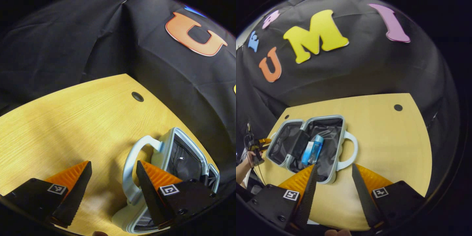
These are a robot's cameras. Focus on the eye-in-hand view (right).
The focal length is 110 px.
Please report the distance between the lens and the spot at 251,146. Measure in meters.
approx. 0.335 m
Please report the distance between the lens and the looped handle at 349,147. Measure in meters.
approx. 0.472 m
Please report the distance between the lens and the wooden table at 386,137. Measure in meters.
approx. 0.478 m
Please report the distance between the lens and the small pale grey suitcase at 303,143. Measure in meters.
approx. 0.486 m
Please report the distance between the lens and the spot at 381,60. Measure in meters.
approx. 0.568 m
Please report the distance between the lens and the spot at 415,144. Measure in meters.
approx. 0.417 m
